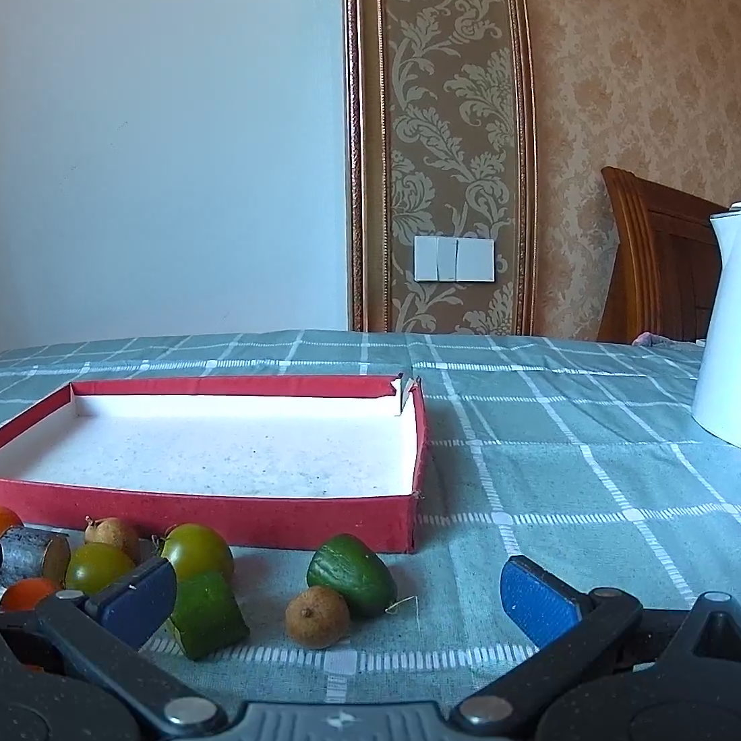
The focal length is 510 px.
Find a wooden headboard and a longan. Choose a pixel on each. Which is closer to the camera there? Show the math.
Wooden headboard: pixel (661, 255), depth ≈ 96.5 cm
Longan: pixel (318, 615), depth ≈ 19.1 cm
Compare the depths: 19.1 < 96.5
Answer: longan
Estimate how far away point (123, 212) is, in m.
0.842
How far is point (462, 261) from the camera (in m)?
0.939
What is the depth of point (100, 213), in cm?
83.4
